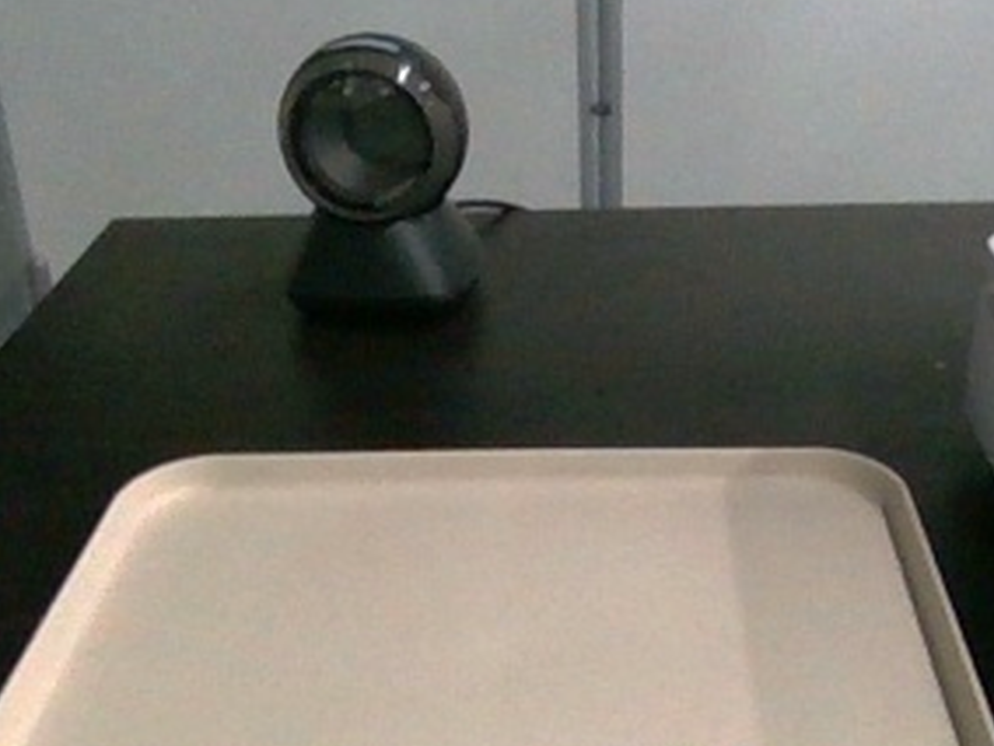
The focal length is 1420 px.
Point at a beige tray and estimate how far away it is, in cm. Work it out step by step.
Pixel: (369, 656)
Opposite edges: (18, 664), (967, 660)
Apparent size = √((967 - 18)² + (664 - 660)²) = 949 px
True size ≈ 30.9 cm
Distance = focal length × true size / apparent size = 1420 × 30.9 / 949 = 46.2 cm
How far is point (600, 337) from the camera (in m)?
0.696
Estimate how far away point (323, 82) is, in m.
0.682
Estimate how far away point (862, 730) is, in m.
0.436
